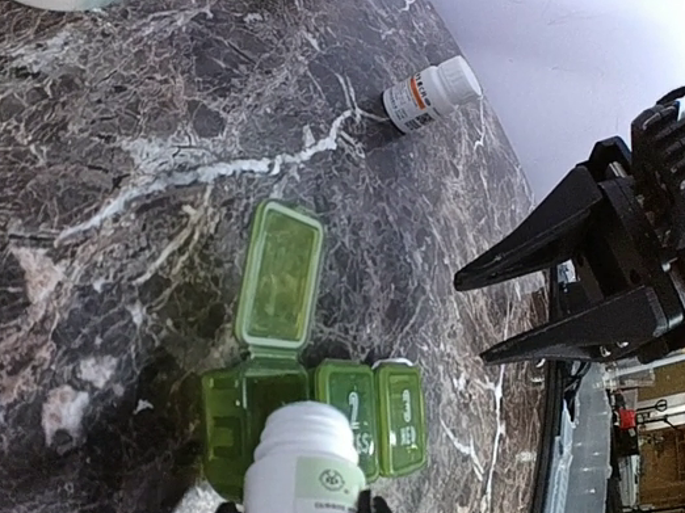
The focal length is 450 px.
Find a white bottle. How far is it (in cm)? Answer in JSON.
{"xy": [436, 91], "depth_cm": 24.8}
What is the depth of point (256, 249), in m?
0.121
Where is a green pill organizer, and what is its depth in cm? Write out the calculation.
Pixel: (278, 294)
Endpoints: (220, 495), (310, 217)
Size in pixels = sqrt((310 - 220)^2 + (495 - 217)^2) = 292 px
Real size ≈ 8.4 cm
Depth = focal length * real size / size in pixels = 450 * 8.4 / 292 = 12.9 cm
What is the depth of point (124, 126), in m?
0.129
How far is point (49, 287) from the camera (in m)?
0.102
